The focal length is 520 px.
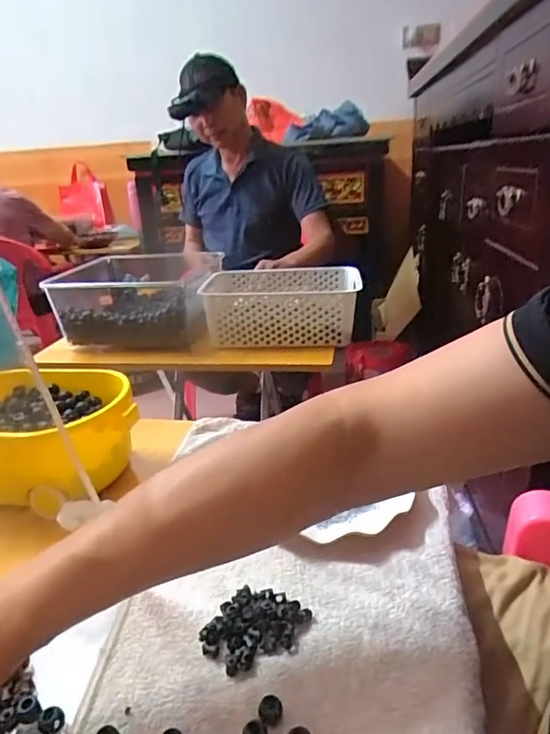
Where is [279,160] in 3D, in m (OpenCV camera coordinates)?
(0.016, -0.706, 1.760)

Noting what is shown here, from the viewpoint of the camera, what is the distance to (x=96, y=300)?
3.236ft

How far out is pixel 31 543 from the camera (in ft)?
1.917

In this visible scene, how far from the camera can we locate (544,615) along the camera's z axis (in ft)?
1.444

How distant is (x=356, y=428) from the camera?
330mm

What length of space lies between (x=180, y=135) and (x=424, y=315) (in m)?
1.100

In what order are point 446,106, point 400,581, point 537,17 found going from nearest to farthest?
point 400,581, point 537,17, point 446,106

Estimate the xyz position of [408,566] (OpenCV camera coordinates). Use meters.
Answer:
(0.115, 0.171, 0.442)

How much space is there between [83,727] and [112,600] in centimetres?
9.5

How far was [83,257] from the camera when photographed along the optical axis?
2039 millimetres

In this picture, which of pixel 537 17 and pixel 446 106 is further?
pixel 446 106

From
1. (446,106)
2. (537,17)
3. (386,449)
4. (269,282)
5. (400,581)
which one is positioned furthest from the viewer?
(446,106)

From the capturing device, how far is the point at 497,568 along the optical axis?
1.589 feet

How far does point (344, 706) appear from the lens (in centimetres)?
33.6

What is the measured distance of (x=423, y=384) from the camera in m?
0.325

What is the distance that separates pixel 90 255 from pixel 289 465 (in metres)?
1.948

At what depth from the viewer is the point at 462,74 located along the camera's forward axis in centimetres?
125.4

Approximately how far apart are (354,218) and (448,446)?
182.4cm

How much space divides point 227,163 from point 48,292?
0.824m

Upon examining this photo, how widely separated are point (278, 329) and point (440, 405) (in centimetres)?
67.0

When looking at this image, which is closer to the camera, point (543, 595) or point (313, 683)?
point (313, 683)

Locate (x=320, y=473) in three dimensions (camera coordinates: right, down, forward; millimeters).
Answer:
(30, 69, 334)

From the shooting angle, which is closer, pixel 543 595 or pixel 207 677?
pixel 207 677
